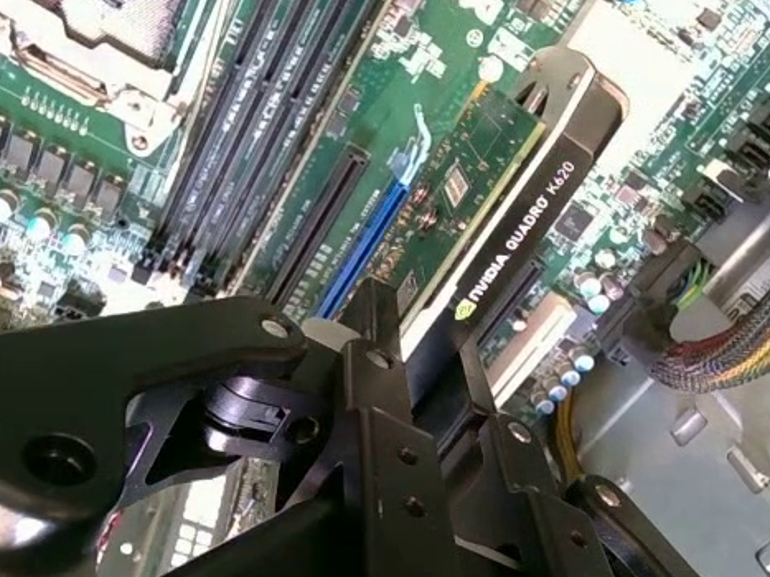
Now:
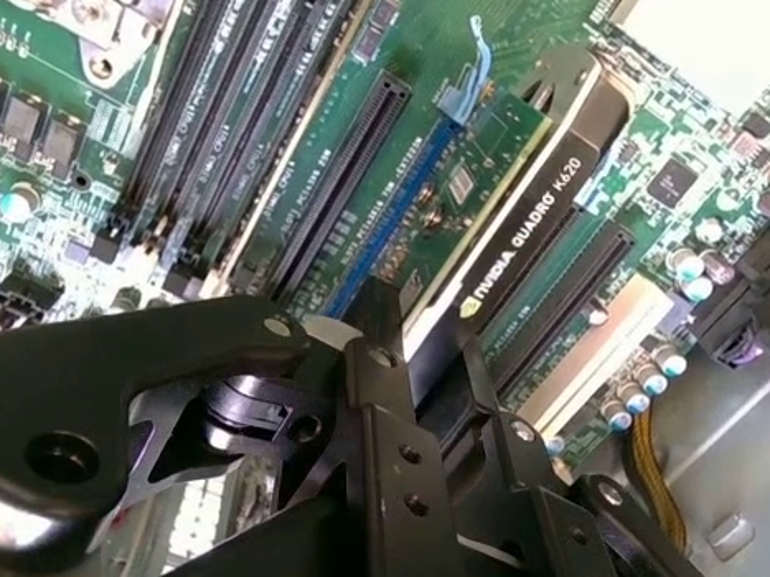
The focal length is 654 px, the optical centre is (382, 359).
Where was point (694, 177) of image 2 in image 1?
[591, 218]
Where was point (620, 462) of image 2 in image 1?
[546, 440]
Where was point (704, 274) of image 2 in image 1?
[602, 292]
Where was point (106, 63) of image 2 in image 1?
[143, 139]
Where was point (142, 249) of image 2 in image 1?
[168, 274]
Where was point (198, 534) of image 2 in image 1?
[210, 492]
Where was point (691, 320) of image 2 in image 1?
[595, 327]
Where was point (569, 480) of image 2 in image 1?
hidden
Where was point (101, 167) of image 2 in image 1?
[137, 213]
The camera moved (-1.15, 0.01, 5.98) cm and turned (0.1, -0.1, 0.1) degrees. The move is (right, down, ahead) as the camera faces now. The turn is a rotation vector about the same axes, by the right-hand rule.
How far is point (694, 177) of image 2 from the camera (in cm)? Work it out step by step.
Same point in image 1: (591, 218)
Lens distortion: small
Corrected for the turn = (591, 218) rotated by (-0.1, 0.1, -0.1) degrees = (592, 219)
Shift in x = 592 - 694 = -102 px
Pixels from centre = 592 - 382 = 210 px
Depth = (focal length * move right - pixels from centre * move ahead) / shift = (654 * (-1.15) - 210 * 5.98) / (-102) = (-752.1 - 1255.8) / (-102) = -2007.9 / (-102) = 19.7 cm
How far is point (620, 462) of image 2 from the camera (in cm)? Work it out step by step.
Same point in image 1: (546, 440)
Lens distortion: small
Corrected for the turn = (546, 440) rotated by (-0.1, 0.1, -0.1) degrees = (547, 441)
Shift in x = 547 - 620 = -73 px
Pixels from centre = 547 - 382 = 165 px
Depth = (focal length * move right - pixels from centre * move ahead) / shift = (654 * (-1.15) - 165 * 5.98) / (-73) = (-752.1 - 986.7) / (-73) = -1738.8 / (-73) = 23.8 cm
